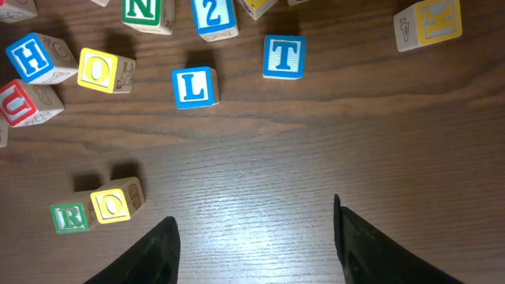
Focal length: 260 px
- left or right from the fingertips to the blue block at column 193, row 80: Left
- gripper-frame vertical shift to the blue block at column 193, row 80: 3.2 cm up
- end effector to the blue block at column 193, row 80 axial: 12.7 cm
